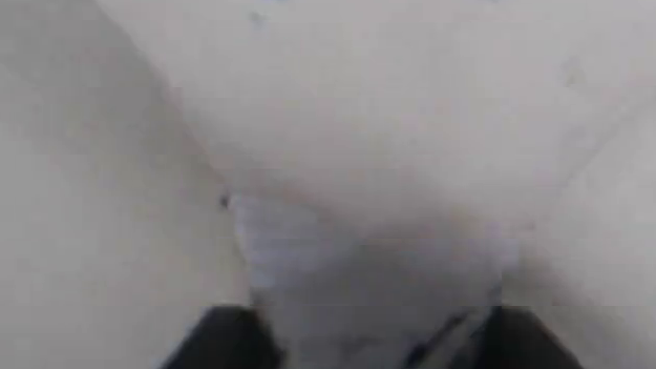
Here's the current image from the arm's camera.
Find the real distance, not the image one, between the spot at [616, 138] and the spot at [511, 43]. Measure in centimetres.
4 centimetres
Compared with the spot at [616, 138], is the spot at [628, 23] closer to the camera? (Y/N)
Y
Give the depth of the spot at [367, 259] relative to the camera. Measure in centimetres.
11 centimetres
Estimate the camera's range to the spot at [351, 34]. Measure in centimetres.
11 centimetres
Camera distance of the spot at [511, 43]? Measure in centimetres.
11 centimetres
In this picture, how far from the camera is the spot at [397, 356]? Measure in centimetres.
10 centimetres
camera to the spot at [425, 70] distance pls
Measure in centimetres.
11 centimetres
